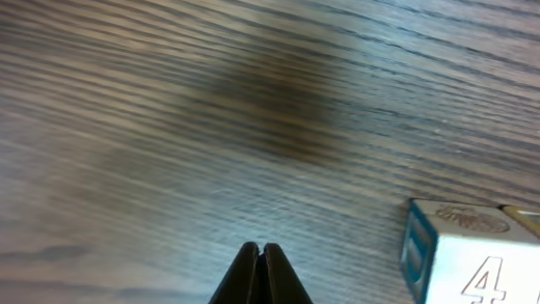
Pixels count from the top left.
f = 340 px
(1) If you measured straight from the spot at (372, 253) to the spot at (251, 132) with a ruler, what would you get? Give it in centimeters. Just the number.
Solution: 6.8
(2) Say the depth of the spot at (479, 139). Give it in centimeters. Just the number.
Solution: 12.2
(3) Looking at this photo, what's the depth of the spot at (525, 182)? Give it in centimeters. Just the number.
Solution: 12.3
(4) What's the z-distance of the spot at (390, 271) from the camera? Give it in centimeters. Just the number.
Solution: 13.7
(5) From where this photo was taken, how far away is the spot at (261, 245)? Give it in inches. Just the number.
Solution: 5.6
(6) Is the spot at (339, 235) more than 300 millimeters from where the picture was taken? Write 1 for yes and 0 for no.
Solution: 0
